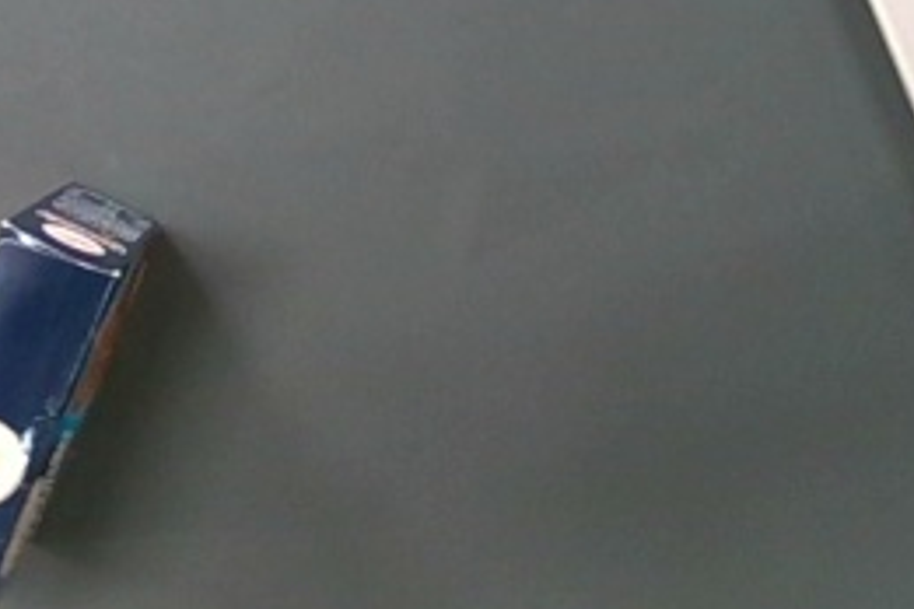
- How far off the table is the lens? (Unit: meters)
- about 0.564 metres
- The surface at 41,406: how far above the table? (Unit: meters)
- about 0.118 metres
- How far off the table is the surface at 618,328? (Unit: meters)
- about 0.000 metres
